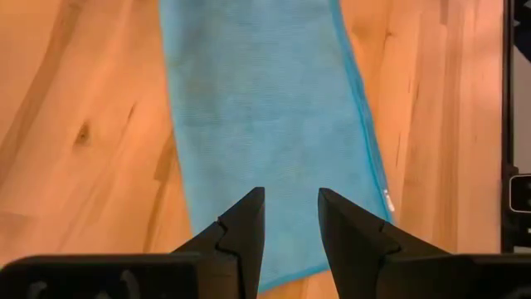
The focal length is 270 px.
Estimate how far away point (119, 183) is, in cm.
21.4
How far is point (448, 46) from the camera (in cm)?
34.3
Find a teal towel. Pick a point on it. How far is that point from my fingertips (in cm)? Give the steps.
Where the fingertips would meet: at (292, 199), depth ≈ 11.0 cm
Teal towel: at (271, 113), depth ≈ 26.0 cm
Ahead = object depth − fingertip depth = 26.0 − 11.0 = 15.0 cm
Right of the fingertips ≈ -0.6 cm
Down from the fingertips ≈ -5.7 cm
Distance = √(ahead² + right² + down²) = √(15.0² + (-0.6)² + (-5.7)²) = 16.1 cm
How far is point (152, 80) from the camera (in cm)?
23.5
